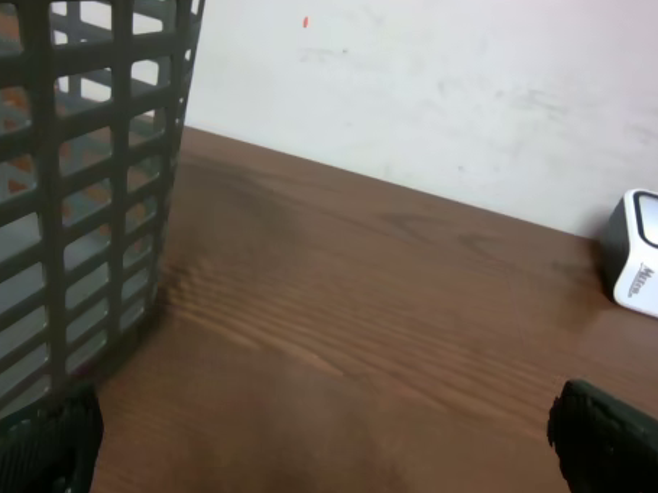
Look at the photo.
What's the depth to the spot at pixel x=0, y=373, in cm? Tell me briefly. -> The depth of the spot at pixel x=0, y=373 is 18.0 cm.
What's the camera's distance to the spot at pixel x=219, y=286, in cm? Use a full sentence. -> In this image, the depth of the spot at pixel x=219, y=286 is roughly 36.5 cm.
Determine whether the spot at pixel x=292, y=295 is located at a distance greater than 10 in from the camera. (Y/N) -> Y
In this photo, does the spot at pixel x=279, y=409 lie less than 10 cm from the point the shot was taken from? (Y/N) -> N
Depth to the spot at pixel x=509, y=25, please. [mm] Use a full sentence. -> In camera coordinates, the spot at pixel x=509, y=25 has a depth of 495 mm.
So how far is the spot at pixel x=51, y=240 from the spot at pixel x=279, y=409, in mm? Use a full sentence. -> In the real scene, the spot at pixel x=51, y=240 and the spot at pixel x=279, y=409 are separated by 167 mm, point to point.
